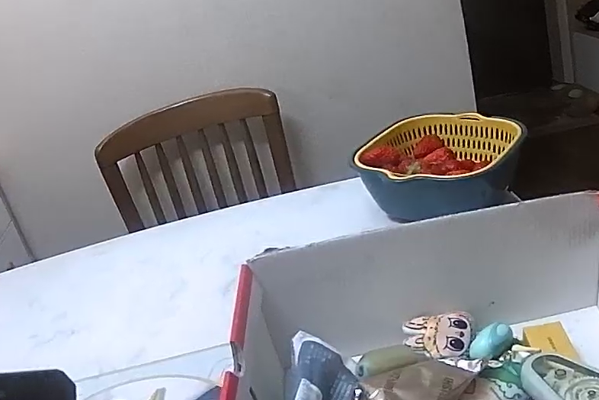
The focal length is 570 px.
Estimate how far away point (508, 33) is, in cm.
286.6
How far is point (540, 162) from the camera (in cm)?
236.3
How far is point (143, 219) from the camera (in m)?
1.39
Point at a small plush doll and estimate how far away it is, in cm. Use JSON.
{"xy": [443, 335], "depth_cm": 42.0}
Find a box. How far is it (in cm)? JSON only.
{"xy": [566, 259], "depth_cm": 42.2}
